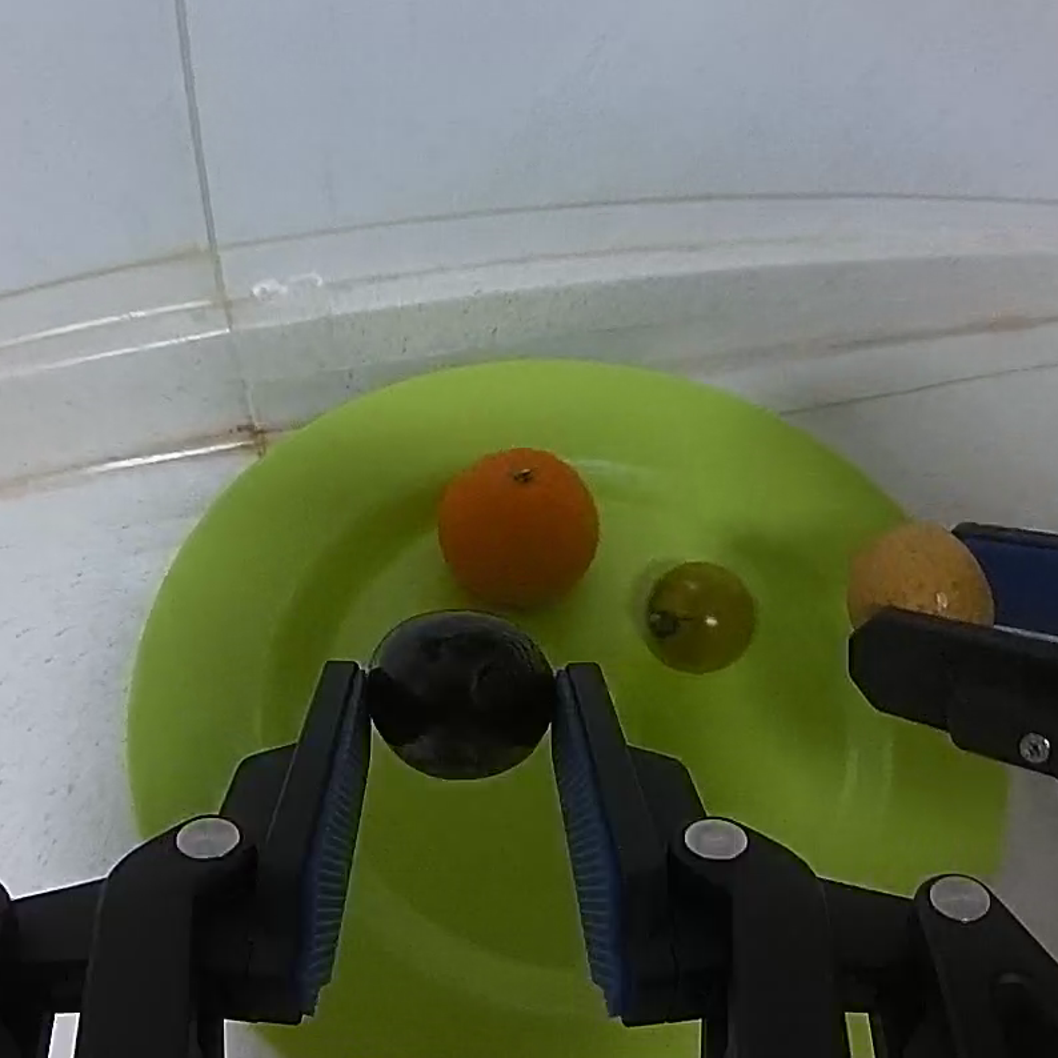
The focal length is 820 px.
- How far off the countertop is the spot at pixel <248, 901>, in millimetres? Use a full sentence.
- The spot at pixel <248, 901> is 106 millimeters above the countertop.
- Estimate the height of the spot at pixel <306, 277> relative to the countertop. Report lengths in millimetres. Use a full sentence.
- Measured up from the countertop, the spot at pixel <306, 277> is at 50 millimeters.
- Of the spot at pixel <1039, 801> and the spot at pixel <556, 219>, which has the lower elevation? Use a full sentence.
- Of the spot at pixel <1039, 801> and the spot at pixel <556, 219>, the spot at pixel <1039, 801> is lower.
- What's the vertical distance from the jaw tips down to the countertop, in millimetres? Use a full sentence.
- The tool tip's height over the countertop is 67 millimeters.
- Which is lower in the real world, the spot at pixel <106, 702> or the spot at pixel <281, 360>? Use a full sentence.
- Of the spot at pixel <106, 702> and the spot at pixel <281, 360>, the spot at pixel <106, 702> is lower.
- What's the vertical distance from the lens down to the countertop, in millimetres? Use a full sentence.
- The lens's height over the countertop is 188 millimeters.
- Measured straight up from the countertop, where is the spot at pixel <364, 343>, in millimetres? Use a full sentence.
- The spot at pixel <364, 343> is 31 millimeters above the countertop.
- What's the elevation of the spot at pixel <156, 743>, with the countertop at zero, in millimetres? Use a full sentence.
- Measured up from the countertop, the spot at pixel <156, 743> is at 21 millimeters.
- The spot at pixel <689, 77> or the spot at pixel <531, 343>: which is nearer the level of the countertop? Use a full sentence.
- The one that's lower is the spot at pixel <531, 343>.
